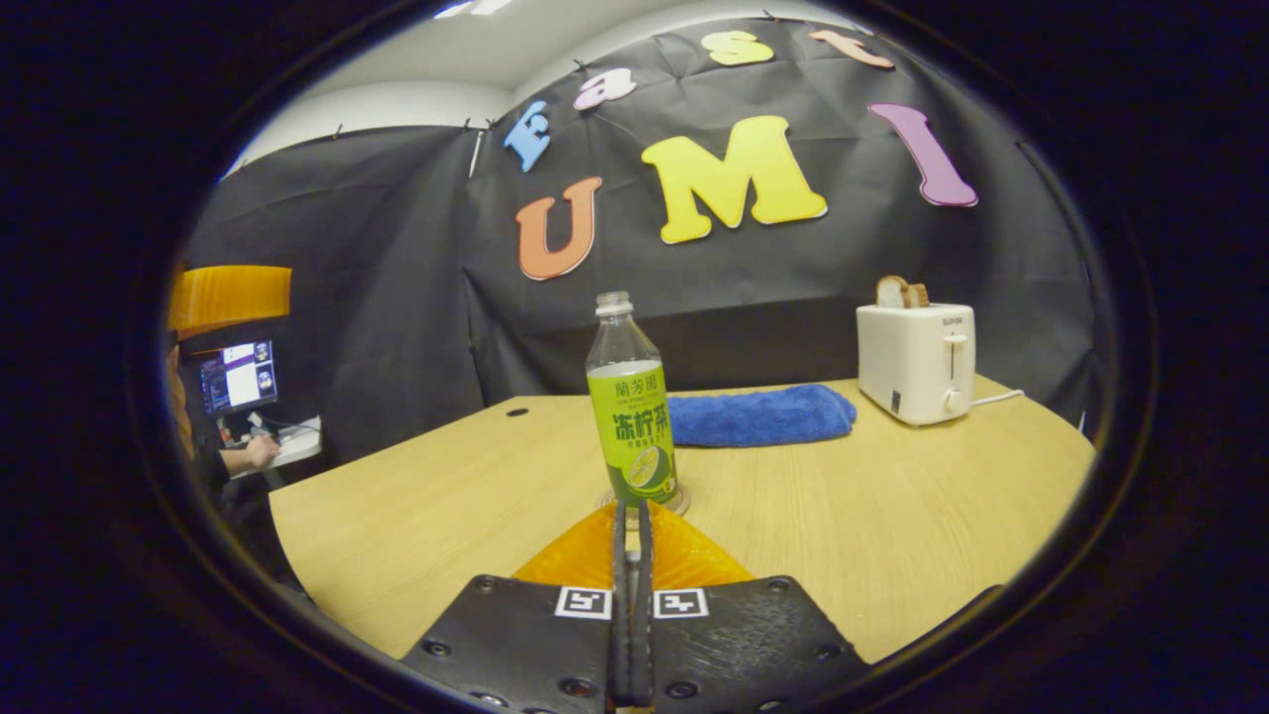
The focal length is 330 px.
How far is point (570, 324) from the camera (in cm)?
80.5
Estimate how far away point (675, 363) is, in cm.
71.6
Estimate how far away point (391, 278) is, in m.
0.78
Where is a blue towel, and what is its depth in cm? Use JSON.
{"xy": [795, 415], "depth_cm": 42.1}
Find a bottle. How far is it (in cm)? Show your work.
Location: (623, 363)
Opposite edges: (594, 408), (665, 397)
Span in pixels = sqrt((665 - 594)**2 + (408 - 397)**2) = 72 px
Actual span ~ 5.6 cm
Distance = focal length * actual span / span in pixels = 330 * 5.6 / 72 = 25.7 cm
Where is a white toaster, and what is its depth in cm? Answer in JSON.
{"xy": [892, 368], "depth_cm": 32.7}
